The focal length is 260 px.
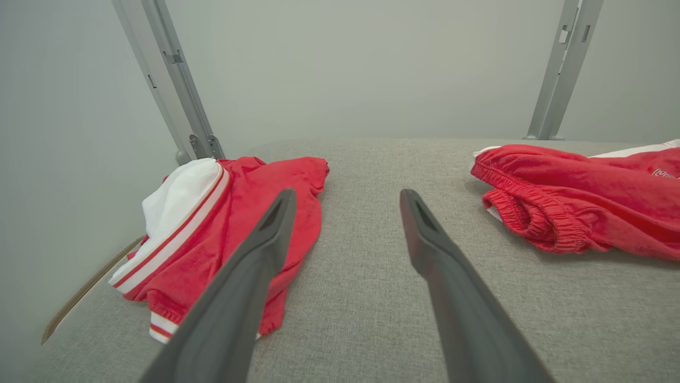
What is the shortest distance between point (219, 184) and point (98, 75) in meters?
0.518

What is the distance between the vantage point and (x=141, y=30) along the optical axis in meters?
0.658

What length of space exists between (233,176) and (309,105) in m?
0.510

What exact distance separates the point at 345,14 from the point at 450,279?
2.296 ft

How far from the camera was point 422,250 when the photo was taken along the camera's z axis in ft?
0.269

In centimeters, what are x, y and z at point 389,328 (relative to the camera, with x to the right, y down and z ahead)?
(3.6, 10.4, 18.4)

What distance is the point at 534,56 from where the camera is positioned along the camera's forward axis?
0.589 metres

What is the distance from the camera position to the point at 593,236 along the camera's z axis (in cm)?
18.9

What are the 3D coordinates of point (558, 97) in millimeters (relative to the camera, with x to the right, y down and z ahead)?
(547, -214, 629)

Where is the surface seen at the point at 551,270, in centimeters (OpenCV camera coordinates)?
(17.0, 7.0, 20.2)

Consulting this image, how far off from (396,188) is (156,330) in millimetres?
262

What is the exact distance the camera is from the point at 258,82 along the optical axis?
0.758 metres

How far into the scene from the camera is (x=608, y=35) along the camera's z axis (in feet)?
1.754

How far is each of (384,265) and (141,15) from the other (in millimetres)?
882

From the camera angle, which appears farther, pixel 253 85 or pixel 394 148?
pixel 253 85

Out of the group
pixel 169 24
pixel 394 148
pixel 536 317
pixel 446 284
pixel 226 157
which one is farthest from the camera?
pixel 226 157

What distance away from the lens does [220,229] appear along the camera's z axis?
0.811ft

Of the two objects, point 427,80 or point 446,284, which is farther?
point 427,80

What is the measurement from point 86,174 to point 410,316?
67.5 centimetres

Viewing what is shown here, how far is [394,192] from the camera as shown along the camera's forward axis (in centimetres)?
30.3

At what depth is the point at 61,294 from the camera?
0.464 metres

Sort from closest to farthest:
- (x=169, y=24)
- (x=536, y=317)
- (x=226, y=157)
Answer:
(x=536, y=317), (x=169, y=24), (x=226, y=157)

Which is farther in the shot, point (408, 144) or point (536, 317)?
point (408, 144)
